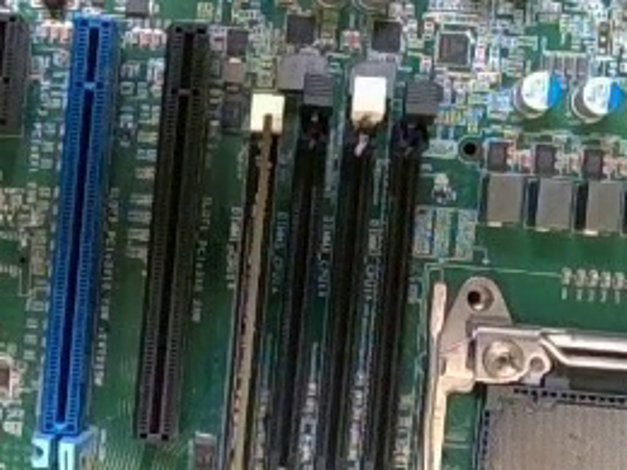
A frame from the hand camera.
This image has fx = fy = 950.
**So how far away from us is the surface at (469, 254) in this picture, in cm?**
21.4 cm

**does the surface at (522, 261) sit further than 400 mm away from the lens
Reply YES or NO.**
NO

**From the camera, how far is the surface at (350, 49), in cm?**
21.4 cm

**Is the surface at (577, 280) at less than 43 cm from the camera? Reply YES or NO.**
YES

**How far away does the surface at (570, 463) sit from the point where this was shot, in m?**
0.212 m

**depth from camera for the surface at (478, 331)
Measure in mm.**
208 mm

